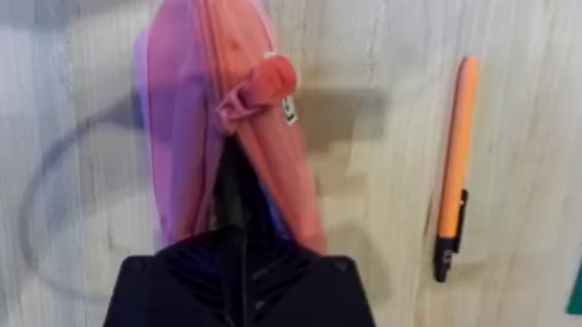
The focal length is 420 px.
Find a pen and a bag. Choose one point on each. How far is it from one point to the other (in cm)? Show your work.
Pen: pixel (456, 161), depth ≈ 26.6 cm
Bag: pixel (206, 127), depth ≈ 18.0 cm
Offset in the image plane ≈ 15.2 cm
Depth offset = 26.6 - 18.0 = 8.6 cm
Total distance = √(offset in the image plane² + depth offset²) = √(15.2² + 8.6²) = 17.5 cm
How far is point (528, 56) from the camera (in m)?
0.257
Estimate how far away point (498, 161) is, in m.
0.273
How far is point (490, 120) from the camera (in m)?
0.266
